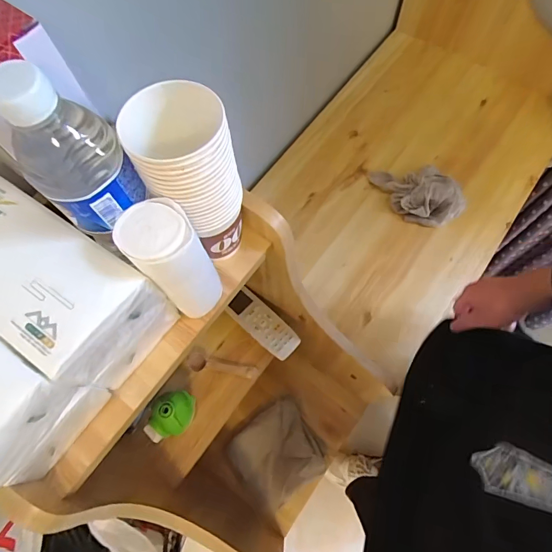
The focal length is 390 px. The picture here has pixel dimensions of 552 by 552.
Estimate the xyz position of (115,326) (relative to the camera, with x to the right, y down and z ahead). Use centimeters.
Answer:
(-11.9, 3.8, 28.6)

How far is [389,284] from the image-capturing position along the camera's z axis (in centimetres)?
74.6

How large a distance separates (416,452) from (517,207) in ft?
1.911

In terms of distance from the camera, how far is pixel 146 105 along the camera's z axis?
275mm

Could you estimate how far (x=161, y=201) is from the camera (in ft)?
0.921

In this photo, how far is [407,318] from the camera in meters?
0.719

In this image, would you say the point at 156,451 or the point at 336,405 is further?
the point at 336,405

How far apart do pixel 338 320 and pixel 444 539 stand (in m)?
0.364

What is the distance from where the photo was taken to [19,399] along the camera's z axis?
25.1cm

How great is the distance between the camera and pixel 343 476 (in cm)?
122.6

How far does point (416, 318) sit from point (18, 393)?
0.634 meters

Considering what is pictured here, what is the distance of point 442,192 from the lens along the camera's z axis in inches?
29.73

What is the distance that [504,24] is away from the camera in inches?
33.32

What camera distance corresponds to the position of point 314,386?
2.696 ft

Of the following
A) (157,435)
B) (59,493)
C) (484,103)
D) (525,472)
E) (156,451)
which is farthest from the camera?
(484,103)

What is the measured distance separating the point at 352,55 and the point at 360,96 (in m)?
0.106

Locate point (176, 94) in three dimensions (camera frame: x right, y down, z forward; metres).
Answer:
(-0.070, -0.129, 0.275)

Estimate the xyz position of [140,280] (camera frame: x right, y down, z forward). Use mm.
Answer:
(-101, 3, 288)

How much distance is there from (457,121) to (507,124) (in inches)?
4.45

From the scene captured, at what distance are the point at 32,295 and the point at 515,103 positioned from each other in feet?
3.498

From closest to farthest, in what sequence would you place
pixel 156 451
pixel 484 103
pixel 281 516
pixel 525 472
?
pixel 525 472 < pixel 156 451 < pixel 281 516 < pixel 484 103

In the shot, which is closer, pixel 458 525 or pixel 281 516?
pixel 458 525

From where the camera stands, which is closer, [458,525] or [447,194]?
[458,525]
